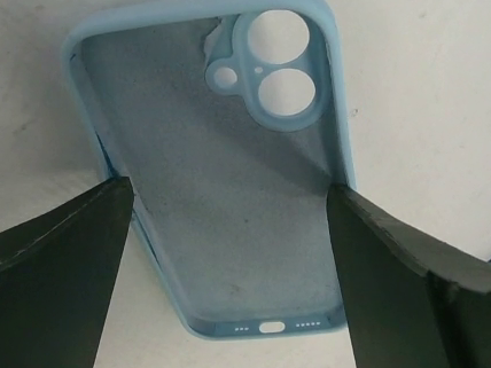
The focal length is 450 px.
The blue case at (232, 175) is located 0.006m from the end effector's fingertips.
